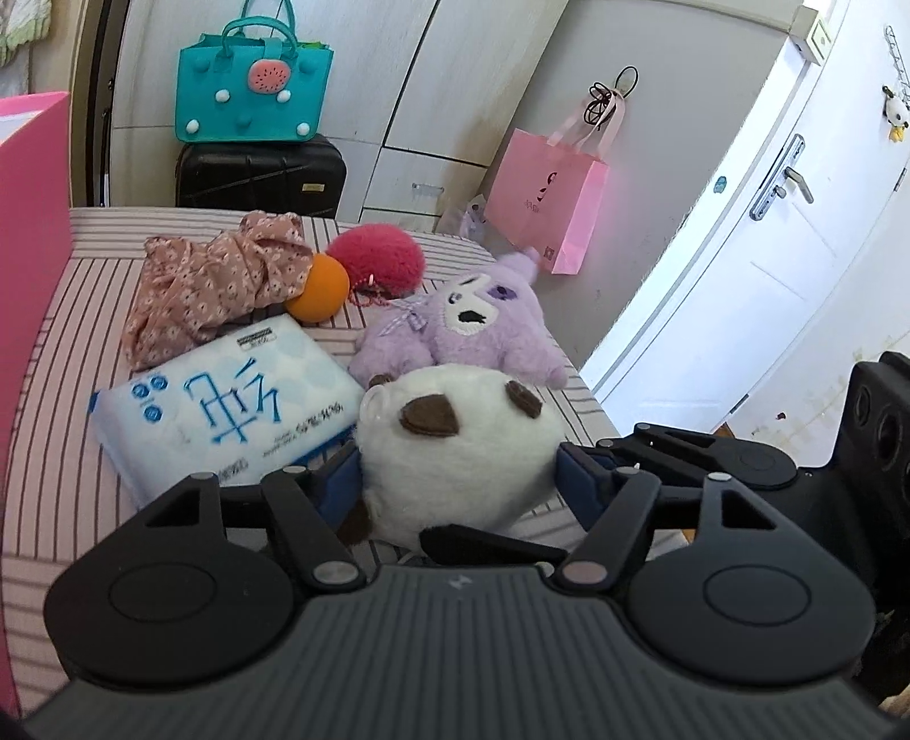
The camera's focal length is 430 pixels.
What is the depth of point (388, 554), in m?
0.157
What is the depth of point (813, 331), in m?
1.143
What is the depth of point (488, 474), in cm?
13.7
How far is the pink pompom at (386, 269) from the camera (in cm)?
29.0
